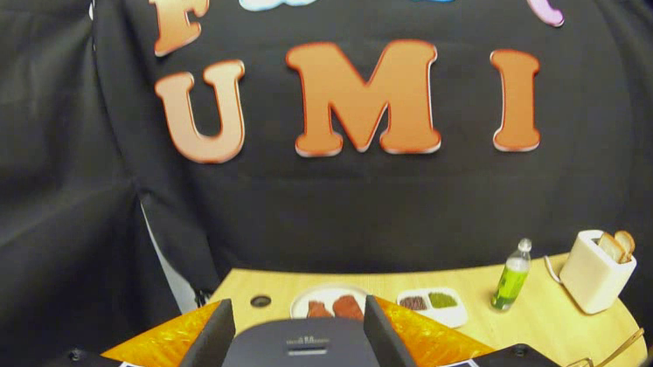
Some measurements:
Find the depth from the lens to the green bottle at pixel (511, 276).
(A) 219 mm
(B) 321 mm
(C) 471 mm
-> C
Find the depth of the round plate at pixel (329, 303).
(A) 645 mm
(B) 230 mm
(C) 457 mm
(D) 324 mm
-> A
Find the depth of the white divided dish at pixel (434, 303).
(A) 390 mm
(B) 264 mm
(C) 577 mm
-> C
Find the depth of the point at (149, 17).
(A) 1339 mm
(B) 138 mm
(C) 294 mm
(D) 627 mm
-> D
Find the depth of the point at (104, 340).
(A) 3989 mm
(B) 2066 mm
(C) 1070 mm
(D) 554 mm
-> D
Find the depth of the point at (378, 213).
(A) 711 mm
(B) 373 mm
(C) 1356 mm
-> A
